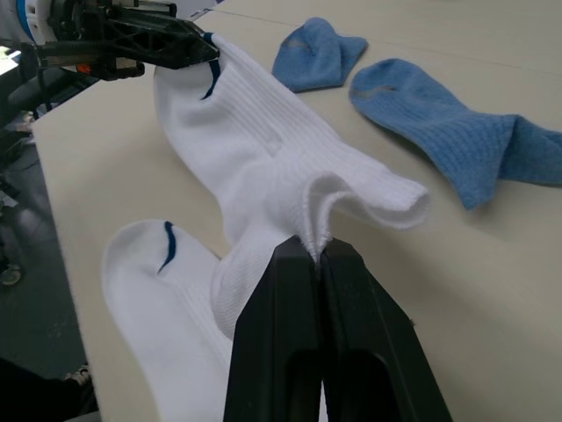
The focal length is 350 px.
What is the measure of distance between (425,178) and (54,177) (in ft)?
1.348

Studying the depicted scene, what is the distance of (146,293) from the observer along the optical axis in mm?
241

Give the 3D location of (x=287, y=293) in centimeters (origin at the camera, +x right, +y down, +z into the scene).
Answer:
(0.1, 1.6, 6.6)

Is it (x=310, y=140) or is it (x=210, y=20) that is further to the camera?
(x=210, y=20)

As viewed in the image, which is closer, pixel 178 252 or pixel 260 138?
pixel 260 138

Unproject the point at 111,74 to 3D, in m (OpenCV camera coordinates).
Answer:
(-0.115, -0.091, 0.229)

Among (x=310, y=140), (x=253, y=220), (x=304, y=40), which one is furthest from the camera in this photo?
(x=304, y=40)

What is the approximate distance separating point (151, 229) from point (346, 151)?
196 millimetres

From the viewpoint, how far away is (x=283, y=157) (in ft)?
0.527

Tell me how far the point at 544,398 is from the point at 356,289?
129 millimetres

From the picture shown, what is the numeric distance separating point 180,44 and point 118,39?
43 mm

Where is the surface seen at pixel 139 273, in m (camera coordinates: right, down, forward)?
(-0.106, 0.048, 0.255)

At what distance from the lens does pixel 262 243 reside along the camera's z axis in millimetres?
109

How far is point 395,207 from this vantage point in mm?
105

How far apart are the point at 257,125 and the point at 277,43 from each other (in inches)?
12.58

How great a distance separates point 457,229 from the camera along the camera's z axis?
0.197m

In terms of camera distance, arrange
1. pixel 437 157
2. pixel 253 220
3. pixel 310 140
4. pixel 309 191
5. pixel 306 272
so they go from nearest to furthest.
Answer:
1. pixel 306 272
2. pixel 309 191
3. pixel 253 220
4. pixel 310 140
5. pixel 437 157

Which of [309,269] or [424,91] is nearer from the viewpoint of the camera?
[309,269]

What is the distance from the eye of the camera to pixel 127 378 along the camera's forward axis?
0.206 meters

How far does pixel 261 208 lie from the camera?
12.3cm

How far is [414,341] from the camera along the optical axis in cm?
6.1

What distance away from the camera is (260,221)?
0.118 meters

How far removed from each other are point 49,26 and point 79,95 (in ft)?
1.280
